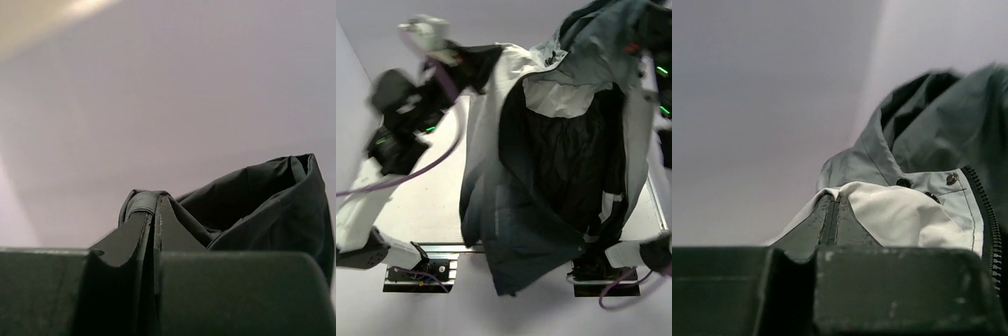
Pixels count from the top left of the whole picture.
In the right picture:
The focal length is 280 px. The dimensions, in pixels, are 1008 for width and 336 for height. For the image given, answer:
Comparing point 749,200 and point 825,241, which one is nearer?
point 825,241

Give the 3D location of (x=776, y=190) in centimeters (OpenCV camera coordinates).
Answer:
(-19.5, 7.0, 84.2)

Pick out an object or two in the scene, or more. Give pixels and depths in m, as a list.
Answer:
- zipper [989, 224]: 0.191 m

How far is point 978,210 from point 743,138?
589mm

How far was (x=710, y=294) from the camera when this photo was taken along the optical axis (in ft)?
0.102

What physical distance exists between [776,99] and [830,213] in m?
0.615

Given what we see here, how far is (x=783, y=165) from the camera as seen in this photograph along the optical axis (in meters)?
0.808

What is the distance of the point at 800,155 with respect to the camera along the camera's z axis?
83.7cm

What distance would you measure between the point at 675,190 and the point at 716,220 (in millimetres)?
155

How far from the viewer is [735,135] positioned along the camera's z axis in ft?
2.144

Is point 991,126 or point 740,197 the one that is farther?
point 740,197

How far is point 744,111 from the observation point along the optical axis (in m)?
0.634

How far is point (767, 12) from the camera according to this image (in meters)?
0.554

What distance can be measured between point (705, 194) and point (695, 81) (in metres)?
0.280

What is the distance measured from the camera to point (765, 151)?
0.736 meters

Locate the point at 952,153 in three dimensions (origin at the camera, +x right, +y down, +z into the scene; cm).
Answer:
(10.8, -1.4, 26.2)

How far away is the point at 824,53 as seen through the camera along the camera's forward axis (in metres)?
0.704

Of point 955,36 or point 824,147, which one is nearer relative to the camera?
point 955,36
